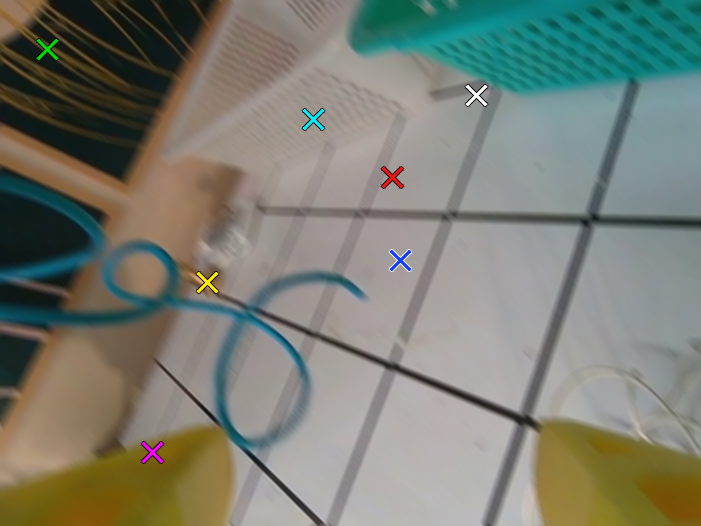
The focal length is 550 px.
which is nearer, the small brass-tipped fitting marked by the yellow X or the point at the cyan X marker Between the small brass-tipped fitting marked by the yellow X and the point at the cyan X marker, the one closer to the camera is the point at the cyan X marker.
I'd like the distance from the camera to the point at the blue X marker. In this image, the depth of the point at the blue X marker is roughly 0.36 m.
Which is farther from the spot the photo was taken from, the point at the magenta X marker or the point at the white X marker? Seen from the camera, of the point at the magenta X marker and the point at the white X marker the further one is the point at the white X marker.
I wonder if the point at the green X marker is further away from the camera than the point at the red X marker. Yep.
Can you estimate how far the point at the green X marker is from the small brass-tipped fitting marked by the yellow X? distance from the small brass-tipped fitting marked by the yellow X to the point at the green X marker is roughly 0.34 m
